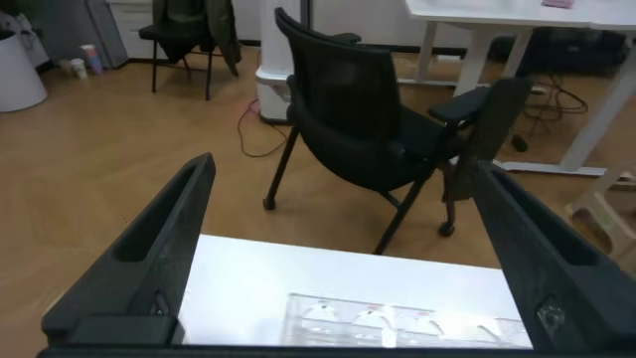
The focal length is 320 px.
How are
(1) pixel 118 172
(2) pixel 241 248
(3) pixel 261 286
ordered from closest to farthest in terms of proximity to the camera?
1. (3) pixel 261 286
2. (2) pixel 241 248
3. (1) pixel 118 172

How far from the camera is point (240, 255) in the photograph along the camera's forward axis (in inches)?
13.81

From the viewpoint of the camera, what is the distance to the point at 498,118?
74.5 cm

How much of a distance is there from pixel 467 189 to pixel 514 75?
1833 millimetres

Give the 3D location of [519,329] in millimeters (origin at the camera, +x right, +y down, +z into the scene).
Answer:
(187, 137, 287)

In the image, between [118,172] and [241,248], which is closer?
[241,248]

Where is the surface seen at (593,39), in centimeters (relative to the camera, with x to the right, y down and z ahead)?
(212.5, -104.6, 240.0)

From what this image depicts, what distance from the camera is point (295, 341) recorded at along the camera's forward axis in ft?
0.914

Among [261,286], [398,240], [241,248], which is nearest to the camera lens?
[261,286]

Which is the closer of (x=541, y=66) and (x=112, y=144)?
(x=112, y=144)

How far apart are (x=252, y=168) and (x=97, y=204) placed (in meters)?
0.700

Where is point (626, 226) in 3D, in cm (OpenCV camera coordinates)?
(109.8, 16.8, 111.1)

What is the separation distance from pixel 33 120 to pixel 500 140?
2.483 m

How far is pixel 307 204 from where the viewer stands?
1403 mm

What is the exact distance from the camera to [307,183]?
150.7cm

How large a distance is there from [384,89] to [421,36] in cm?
251.5

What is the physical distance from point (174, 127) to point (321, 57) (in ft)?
4.743

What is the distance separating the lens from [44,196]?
1.449 meters

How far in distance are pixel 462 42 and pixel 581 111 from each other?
1138 millimetres

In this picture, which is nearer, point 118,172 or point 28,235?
point 28,235

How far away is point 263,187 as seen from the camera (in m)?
1.484

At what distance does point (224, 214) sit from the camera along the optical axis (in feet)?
4.455

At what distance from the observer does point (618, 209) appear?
1.346 metres
